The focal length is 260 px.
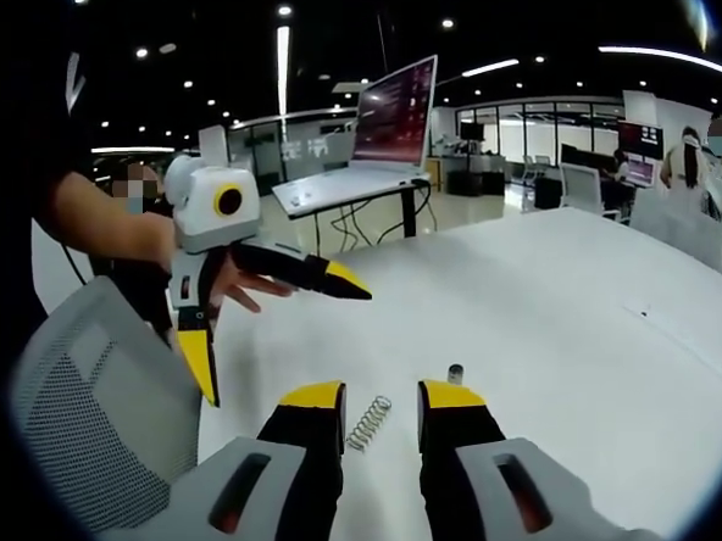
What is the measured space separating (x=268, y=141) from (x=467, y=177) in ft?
13.748

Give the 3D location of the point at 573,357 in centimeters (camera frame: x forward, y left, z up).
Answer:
(20.3, -23.4, -9.7)

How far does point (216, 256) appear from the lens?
0.201 meters

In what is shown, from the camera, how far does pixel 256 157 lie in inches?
195.37

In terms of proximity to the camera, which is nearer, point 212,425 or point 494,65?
point 212,425

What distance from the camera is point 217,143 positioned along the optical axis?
443.2 centimetres

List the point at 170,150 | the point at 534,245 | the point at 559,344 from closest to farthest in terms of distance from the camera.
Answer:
the point at 559,344 → the point at 534,245 → the point at 170,150

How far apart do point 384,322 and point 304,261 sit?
144 millimetres

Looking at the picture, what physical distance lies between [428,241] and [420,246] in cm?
3.5

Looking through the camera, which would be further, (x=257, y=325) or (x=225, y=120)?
(x=225, y=120)

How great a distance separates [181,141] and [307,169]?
308.9 centimetres

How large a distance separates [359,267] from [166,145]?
6203 mm

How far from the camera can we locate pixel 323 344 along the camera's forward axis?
29.8cm

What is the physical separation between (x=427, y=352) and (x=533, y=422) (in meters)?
0.137

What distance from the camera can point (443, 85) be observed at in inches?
175.00

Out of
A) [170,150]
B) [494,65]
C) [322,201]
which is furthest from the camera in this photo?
[170,150]

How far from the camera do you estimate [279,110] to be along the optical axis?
15.278 ft

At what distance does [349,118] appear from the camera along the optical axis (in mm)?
5014

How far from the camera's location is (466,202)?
410.2 cm

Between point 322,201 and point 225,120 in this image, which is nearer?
point 322,201

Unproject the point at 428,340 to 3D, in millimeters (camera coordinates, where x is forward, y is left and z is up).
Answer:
(281, -77, -80)

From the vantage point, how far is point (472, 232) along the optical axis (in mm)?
586

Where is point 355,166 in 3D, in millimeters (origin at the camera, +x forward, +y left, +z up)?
(670, 17, 286)
